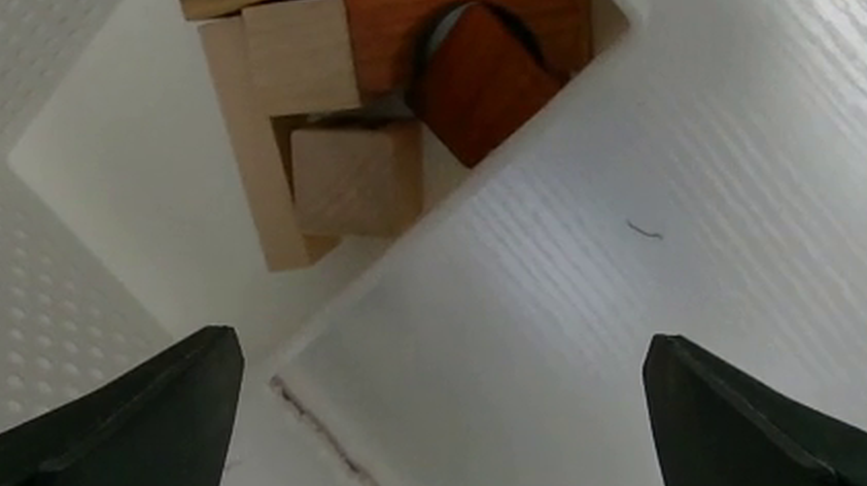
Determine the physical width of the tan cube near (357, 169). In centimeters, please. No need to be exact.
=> I'd say 4 cm.
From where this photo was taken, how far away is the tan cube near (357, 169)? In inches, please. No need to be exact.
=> 9 in from the camera.
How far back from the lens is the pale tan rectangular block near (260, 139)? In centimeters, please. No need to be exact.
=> Roughly 23 cm from the viewpoint.
